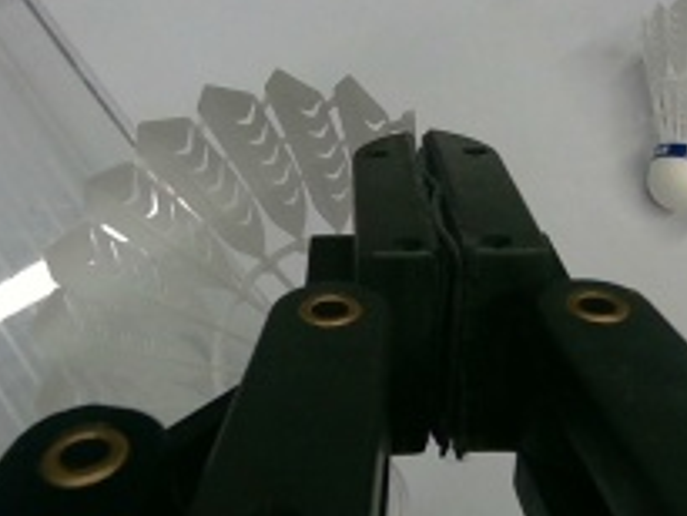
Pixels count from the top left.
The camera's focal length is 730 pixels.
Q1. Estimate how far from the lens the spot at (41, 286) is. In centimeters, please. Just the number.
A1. 23.7

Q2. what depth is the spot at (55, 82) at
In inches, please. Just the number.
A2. 10.5

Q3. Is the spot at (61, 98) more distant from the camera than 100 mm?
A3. yes

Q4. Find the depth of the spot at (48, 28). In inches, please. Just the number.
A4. 10.8

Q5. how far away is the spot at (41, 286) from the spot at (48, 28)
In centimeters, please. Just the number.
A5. 10.4

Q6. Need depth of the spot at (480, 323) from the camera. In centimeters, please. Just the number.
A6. 8.6

